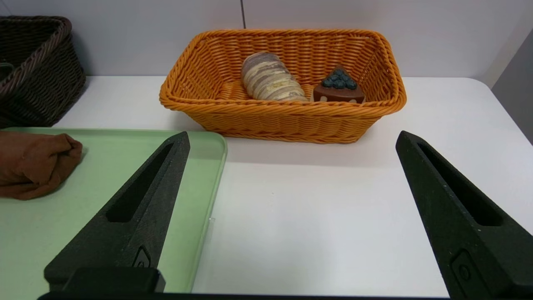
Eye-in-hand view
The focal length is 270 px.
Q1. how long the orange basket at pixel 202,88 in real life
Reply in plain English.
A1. 297 mm, roughly.

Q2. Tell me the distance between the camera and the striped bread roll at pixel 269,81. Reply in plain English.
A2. Around 387 mm.

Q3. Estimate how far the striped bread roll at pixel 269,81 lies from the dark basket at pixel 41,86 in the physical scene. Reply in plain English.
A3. The distance is about 352 mm.

